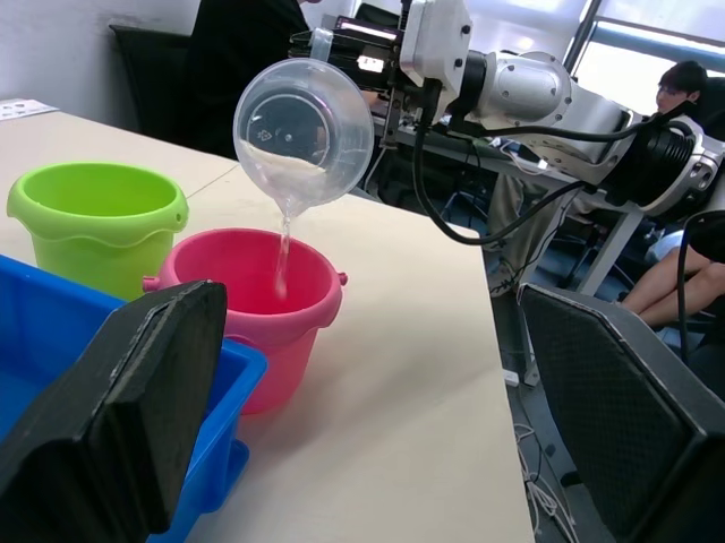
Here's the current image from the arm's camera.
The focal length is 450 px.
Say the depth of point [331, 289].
29.0cm
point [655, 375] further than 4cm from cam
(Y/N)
Y
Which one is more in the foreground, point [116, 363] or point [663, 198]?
point [116, 363]
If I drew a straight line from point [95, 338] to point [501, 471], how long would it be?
32.2cm
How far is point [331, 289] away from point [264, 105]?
12.4cm
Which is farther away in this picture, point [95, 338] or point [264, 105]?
point [264, 105]
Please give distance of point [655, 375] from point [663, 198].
33.6cm
